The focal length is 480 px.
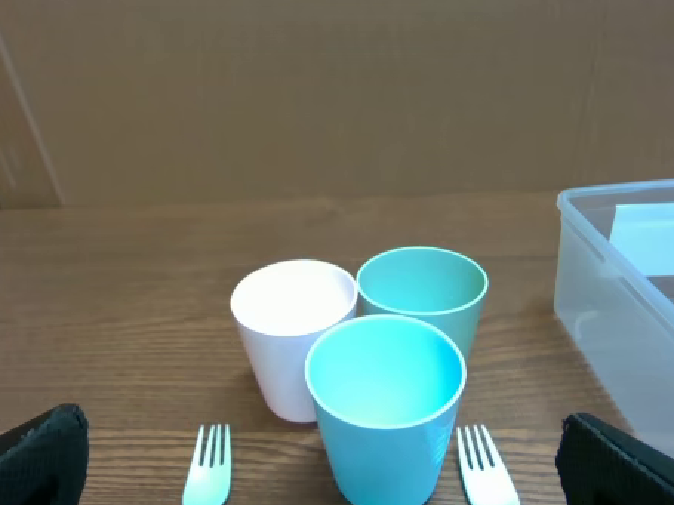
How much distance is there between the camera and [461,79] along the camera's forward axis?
0.542 meters

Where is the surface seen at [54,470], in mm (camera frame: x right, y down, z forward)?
(-49, 38, 82)

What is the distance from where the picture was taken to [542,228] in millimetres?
512

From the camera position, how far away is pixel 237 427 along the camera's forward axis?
30.6cm

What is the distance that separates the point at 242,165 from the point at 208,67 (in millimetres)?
121

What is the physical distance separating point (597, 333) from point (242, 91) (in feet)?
1.456

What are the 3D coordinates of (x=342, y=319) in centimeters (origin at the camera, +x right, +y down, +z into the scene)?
(0.3, 3.6, 26.0)

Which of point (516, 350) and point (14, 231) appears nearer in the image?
point (516, 350)

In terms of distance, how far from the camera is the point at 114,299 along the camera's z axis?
1.460 feet

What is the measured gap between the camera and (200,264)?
0.494 metres

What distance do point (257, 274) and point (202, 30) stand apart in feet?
1.166

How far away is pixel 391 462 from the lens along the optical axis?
8.32 inches

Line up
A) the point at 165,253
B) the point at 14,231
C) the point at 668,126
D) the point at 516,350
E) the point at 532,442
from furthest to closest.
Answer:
the point at 14,231 → the point at 668,126 → the point at 165,253 → the point at 516,350 → the point at 532,442

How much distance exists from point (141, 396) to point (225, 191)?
343 mm

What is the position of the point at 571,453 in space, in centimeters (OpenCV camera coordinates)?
(4.5, 3.9, 9.2)

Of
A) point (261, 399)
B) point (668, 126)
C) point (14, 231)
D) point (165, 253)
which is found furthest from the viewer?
point (14, 231)

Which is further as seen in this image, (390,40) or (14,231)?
(14,231)

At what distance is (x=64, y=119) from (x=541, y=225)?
1.893 feet

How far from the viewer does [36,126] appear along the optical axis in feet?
1.950

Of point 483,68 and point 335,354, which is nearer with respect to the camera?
point 335,354

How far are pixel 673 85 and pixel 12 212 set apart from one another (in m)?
0.839

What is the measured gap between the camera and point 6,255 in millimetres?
541

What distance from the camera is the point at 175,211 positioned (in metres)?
0.620
